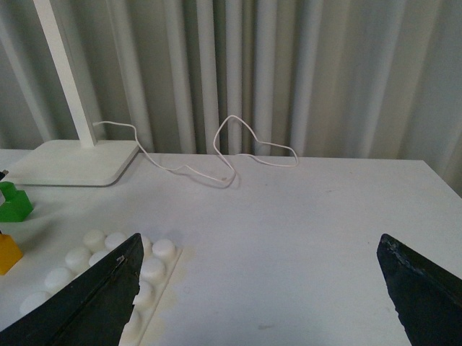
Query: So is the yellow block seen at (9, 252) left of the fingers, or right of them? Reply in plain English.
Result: Relative to the end effector, the yellow block seen at (9, 252) falls on the left.
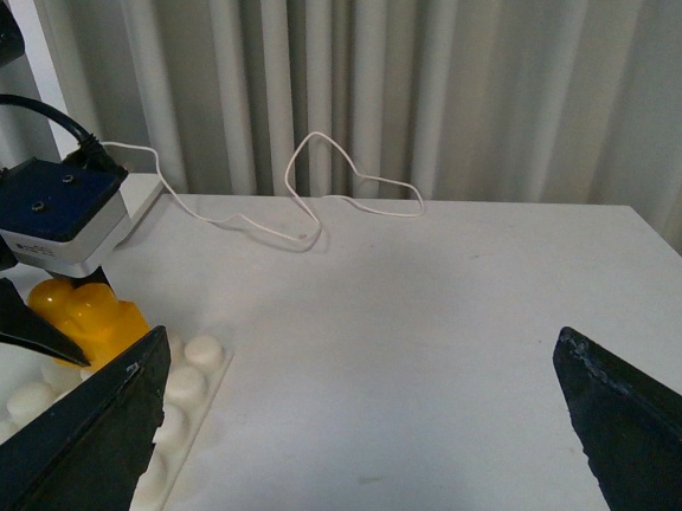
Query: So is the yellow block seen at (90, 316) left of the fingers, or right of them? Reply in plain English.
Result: Relative to the end effector, the yellow block seen at (90, 316) falls on the left.
